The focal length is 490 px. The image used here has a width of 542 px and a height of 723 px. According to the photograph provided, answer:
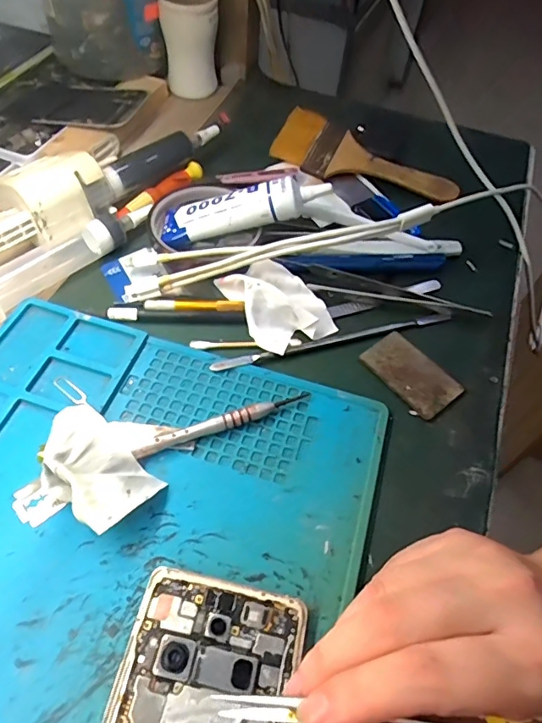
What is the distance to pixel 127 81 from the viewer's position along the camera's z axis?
47.8 centimetres

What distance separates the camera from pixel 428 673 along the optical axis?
0.530ft

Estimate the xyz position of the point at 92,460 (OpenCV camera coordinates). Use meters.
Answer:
(-0.092, 0.052, 0.256)

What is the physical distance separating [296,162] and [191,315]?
0.189 m

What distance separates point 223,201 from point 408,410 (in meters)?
0.197

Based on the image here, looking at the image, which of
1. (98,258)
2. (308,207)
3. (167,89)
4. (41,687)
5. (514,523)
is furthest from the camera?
(514,523)

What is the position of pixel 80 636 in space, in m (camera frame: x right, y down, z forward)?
(-0.086, 0.123, 0.222)

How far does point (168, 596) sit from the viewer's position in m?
0.229

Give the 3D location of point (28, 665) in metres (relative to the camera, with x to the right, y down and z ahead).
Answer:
(-0.105, 0.131, 0.214)

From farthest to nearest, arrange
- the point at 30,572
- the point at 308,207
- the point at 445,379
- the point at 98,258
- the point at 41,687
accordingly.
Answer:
the point at 308,207 > the point at 98,258 > the point at 445,379 > the point at 30,572 > the point at 41,687

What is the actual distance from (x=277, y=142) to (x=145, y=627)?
386 millimetres

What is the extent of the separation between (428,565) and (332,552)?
0.059 metres

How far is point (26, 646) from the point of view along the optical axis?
21.8 centimetres

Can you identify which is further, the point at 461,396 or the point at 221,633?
the point at 461,396

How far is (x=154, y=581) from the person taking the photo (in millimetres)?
231

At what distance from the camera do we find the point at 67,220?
34.7 cm

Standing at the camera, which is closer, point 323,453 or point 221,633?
point 221,633

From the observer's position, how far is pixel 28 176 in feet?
1.087

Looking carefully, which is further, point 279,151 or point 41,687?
point 279,151

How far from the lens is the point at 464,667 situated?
0.163 meters

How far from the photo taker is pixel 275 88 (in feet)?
1.743

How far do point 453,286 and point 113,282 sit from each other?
244 millimetres

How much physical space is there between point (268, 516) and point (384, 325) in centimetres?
15.2
